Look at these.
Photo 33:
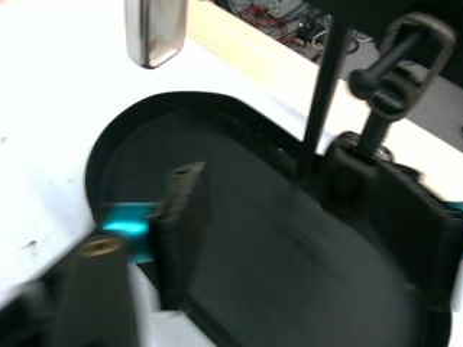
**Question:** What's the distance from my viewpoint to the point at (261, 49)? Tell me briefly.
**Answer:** About 37.8 centimeters from the camera.

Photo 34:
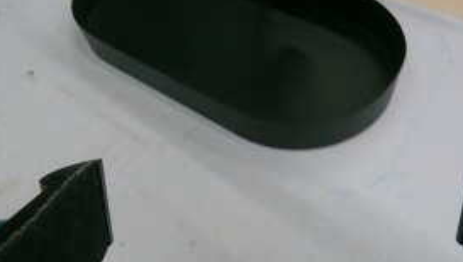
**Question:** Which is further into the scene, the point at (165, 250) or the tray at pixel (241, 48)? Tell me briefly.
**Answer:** The tray at pixel (241, 48), I'd say.

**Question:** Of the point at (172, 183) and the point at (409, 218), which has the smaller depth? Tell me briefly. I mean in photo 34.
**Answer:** The point at (409, 218) is the nearer one.

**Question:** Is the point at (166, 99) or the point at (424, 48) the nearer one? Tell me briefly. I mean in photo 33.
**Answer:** The point at (424, 48) is nearer.

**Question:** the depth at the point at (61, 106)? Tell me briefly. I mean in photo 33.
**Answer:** Maybe 32.6 centimeters.

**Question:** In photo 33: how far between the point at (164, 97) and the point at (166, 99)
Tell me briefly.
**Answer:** They're about 0.3 centimeters apart.

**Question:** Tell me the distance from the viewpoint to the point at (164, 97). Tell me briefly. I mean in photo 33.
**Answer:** Depth: 28.9 centimeters.

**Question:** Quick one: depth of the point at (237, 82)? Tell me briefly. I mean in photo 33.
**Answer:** 33.0 centimeters from the camera.

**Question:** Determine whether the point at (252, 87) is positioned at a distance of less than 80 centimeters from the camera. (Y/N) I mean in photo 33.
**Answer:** Y.

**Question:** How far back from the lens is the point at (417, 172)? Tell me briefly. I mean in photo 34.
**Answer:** The point at (417, 172) sits about 23.1 centimeters away.

